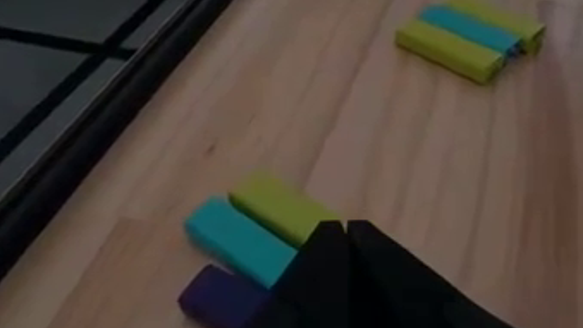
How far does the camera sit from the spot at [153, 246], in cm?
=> Depth: 29.8 centimetres.
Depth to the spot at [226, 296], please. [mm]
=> I'd estimate 256 millimetres.
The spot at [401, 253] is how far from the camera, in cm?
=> 8.8 centimetres.
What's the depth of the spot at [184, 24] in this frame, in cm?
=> The spot at [184, 24] sits about 42.4 centimetres away.
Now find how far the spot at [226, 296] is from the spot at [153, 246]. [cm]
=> Around 6.3 centimetres.
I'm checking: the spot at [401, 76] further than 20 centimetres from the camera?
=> yes
